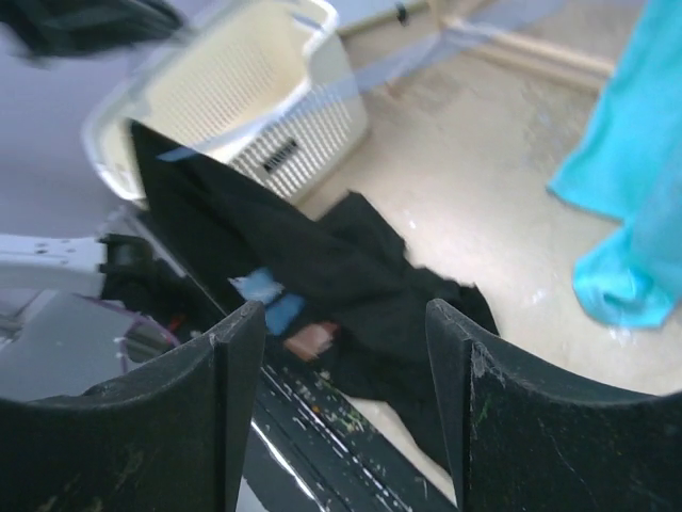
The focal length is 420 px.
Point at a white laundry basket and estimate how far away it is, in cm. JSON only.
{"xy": [261, 69], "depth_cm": 75.4}
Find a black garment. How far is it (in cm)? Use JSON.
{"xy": [344, 261], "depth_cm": 45.0}
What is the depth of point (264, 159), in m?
0.57
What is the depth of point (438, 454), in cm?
43.0
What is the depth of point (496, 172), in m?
0.57
